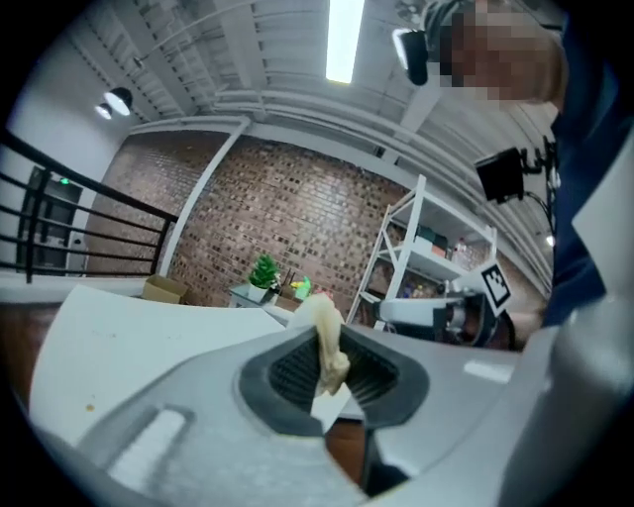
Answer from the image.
If I'm looking through this camera, how far away is point [459, 231]? -> 3.5 feet
If I'm looking through this camera, how far away is point [290, 290]? -> 3.4 feet
If I'm looking through this camera, how far away is point [302, 139]? -> 5.3 feet
If I'm looking through this camera, how far away is point [237, 238]? -> 4.8 feet
If I'm looking through this camera, how far away is point [331, 234]? -> 4.9 feet
If I'm looking through this camera, how far away is point [373, 280]? -> 4.8 feet
